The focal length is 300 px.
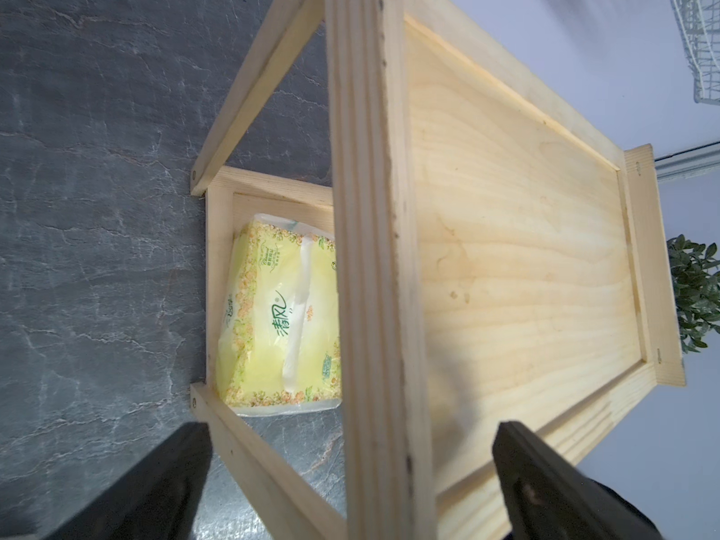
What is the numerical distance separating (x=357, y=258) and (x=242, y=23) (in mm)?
332

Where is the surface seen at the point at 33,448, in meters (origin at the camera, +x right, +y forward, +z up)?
(-0.202, 0.179, -0.103)

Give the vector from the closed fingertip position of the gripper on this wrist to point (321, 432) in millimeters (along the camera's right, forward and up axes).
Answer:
(-35, 206, -102)

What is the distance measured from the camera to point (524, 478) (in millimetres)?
83

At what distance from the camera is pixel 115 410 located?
0.20m

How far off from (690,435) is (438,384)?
0.78m

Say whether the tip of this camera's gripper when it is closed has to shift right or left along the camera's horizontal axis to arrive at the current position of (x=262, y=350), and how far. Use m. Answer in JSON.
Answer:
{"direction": "left", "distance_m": 0.064}

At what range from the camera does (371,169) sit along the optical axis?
6.7 centimetres

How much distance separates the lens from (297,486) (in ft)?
0.34

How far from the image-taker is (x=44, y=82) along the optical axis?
19.5cm

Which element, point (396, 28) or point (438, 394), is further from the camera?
point (438, 394)

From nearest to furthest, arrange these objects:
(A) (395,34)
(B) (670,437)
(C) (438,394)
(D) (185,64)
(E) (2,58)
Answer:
(A) (395,34) < (C) (438,394) < (E) (2,58) < (D) (185,64) < (B) (670,437)

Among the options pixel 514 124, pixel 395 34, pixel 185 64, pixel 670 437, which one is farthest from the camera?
pixel 670 437

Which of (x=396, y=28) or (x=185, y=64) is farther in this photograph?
(x=185, y=64)

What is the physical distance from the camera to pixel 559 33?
0.39 metres

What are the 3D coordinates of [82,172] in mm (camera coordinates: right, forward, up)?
(-196, 204, 64)

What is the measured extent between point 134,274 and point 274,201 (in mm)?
121

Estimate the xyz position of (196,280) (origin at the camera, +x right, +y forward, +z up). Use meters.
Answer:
(-0.134, 0.242, -0.008)

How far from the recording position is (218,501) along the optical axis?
9.40 inches

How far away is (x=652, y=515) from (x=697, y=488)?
0.290 feet

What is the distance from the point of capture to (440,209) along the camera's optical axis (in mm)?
102

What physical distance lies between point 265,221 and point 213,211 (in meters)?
0.05

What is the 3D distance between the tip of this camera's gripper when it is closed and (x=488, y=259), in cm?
7.9

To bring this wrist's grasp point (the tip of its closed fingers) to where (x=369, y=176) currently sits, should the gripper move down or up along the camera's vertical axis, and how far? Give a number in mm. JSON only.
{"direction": "up", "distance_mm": 69}

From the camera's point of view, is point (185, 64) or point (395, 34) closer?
point (395, 34)

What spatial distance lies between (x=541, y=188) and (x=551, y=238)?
0.079 ft

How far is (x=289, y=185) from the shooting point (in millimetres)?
276
